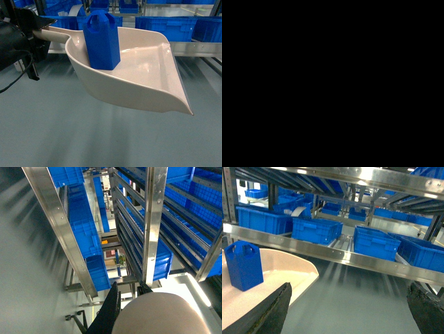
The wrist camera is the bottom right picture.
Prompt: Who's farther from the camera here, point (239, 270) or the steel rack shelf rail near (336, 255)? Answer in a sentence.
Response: Seen from the camera, of point (239, 270) and the steel rack shelf rail near (336, 255) the further one is the steel rack shelf rail near (336, 255).

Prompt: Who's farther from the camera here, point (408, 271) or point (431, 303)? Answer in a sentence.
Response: Seen from the camera, of point (408, 271) and point (431, 303) the further one is point (408, 271).

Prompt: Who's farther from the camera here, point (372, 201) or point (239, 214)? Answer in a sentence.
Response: Seen from the camera, of point (372, 201) and point (239, 214) the further one is point (372, 201).

